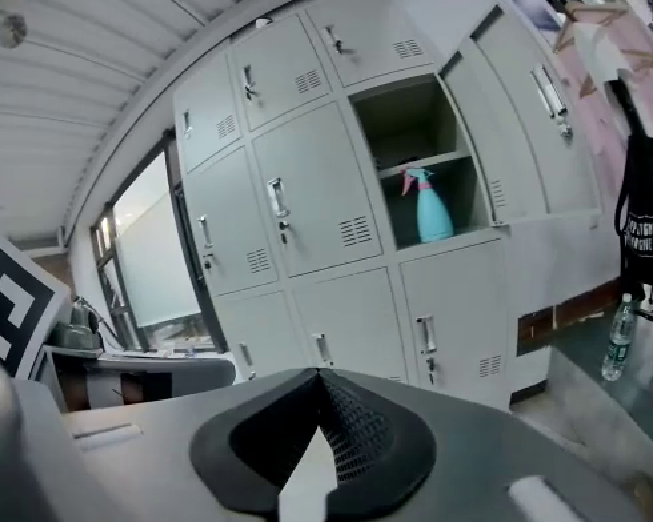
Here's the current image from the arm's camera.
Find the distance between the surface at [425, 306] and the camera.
45.4 centimetres
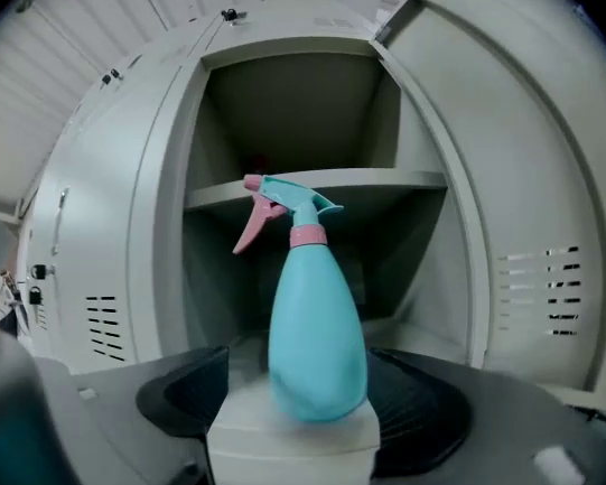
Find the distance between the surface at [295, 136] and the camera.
37.1 centimetres
